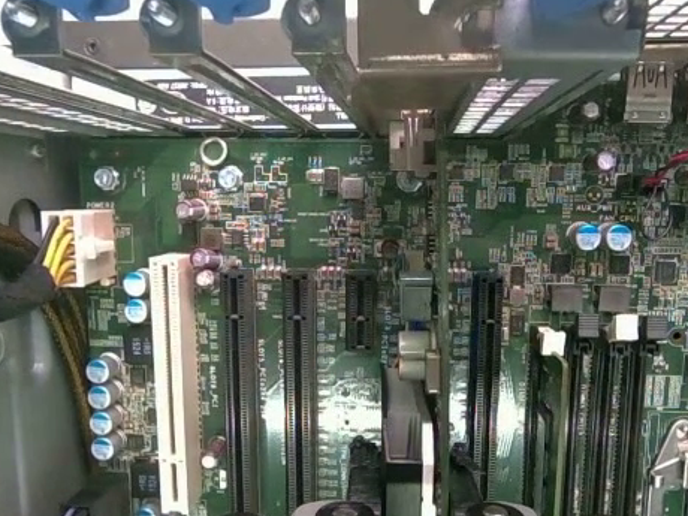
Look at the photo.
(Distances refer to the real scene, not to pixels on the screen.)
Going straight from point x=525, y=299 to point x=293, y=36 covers 0.131 meters.
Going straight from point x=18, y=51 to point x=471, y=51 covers 0.064 meters.
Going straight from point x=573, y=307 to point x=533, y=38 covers 0.124 meters.
